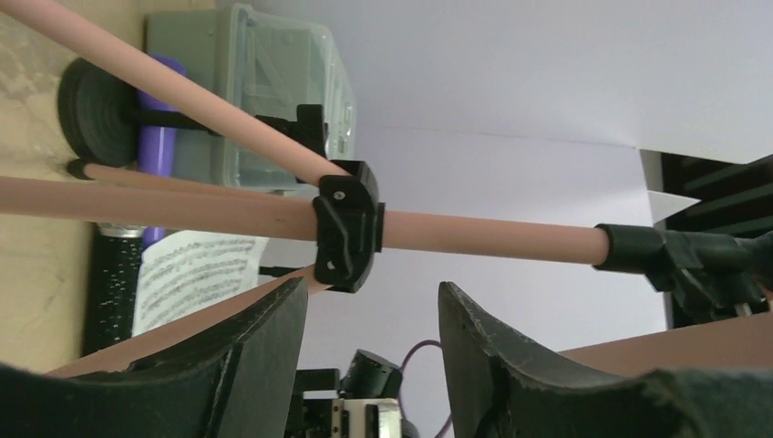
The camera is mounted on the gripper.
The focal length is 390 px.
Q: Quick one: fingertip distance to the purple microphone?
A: 37.8 cm
